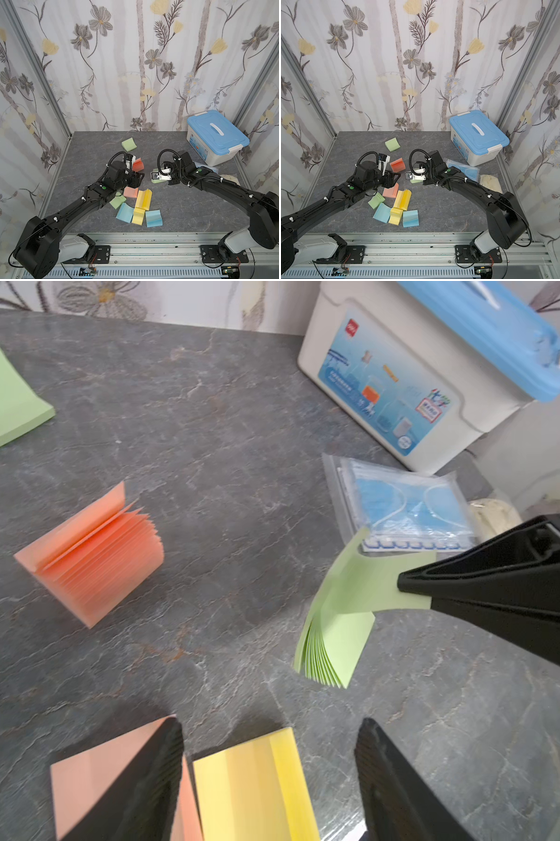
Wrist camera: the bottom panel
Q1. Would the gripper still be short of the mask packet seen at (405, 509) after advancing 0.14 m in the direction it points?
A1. yes

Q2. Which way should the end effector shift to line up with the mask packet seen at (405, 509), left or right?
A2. right

